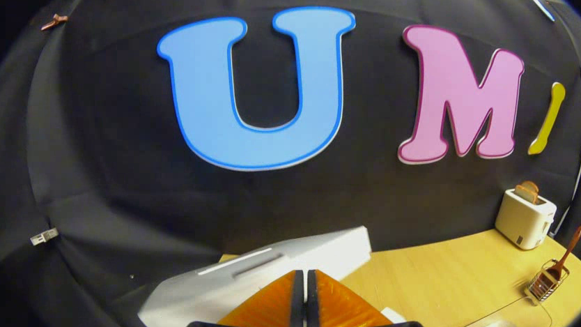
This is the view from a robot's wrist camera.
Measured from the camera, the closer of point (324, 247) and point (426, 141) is point (324, 247).
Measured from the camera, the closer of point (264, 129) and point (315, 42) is point (315, 42).
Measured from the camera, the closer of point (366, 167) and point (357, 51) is point (357, 51).
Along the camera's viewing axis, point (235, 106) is 35.2cm out.
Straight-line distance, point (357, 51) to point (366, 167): 23.7cm.
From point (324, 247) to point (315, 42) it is 32.3cm.
